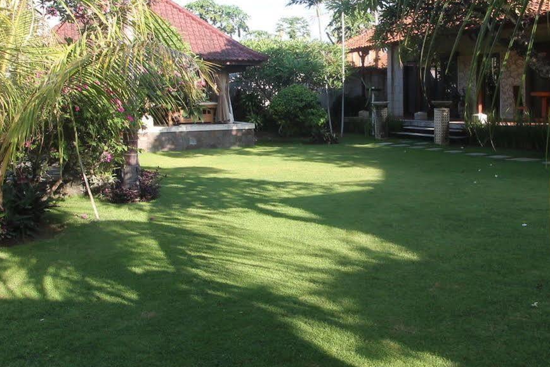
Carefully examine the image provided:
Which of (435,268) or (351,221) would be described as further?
(351,221)

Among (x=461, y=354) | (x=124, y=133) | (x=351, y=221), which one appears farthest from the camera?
(x=124, y=133)

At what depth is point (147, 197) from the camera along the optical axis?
34.2 feet

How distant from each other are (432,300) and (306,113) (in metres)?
15.5

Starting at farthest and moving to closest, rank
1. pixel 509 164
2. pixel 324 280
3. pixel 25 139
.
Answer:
pixel 509 164 > pixel 25 139 > pixel 324 280

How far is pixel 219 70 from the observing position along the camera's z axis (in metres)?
20.6

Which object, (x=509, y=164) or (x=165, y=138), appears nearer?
(x=509, y=164)

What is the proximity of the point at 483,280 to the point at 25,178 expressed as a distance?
5289mm

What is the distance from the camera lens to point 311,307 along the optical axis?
5.22 metres

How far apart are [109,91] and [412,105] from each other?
18088 millimetres

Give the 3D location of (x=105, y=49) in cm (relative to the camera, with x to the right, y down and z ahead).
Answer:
(-164, -133, 676)

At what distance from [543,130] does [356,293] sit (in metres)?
11.7

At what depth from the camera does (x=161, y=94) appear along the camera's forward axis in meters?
6.91

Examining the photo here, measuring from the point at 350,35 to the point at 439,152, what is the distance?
18633 mm

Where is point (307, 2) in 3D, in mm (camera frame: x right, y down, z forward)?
(1993, -10921, 39858)

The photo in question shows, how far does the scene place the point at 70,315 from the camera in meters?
5.32

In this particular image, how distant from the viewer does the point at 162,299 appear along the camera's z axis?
5.58 metres

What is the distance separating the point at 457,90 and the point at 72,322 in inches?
690

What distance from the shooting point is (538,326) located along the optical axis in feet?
14.9

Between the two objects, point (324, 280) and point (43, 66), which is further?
point (43, 66)

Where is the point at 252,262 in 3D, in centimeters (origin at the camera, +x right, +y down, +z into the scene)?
(-20, 74, 665)

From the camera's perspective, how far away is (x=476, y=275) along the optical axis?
19.1ft

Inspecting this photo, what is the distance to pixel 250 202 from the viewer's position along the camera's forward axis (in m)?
10.1
